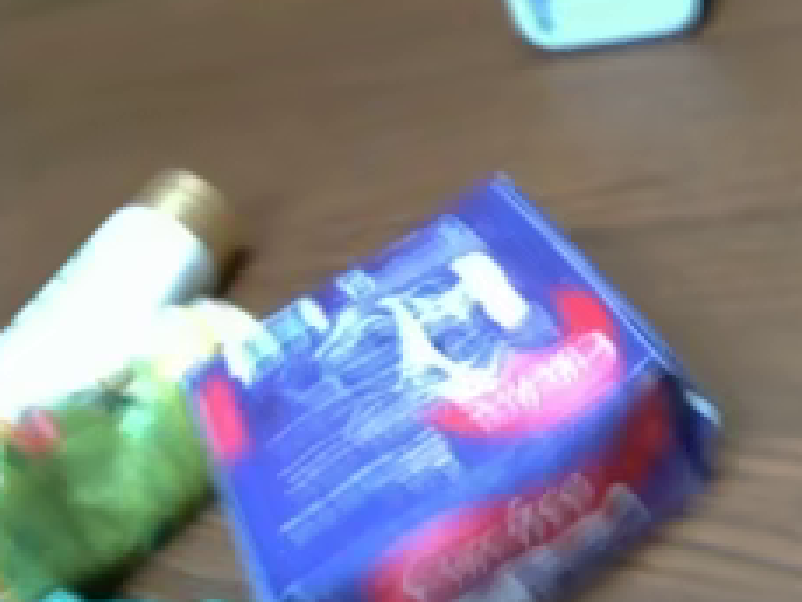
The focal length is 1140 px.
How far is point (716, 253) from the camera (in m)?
0.393
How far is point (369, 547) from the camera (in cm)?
28.6
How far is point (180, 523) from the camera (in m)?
0.399
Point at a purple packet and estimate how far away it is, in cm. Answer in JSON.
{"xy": [453, 418], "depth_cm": 30.2}
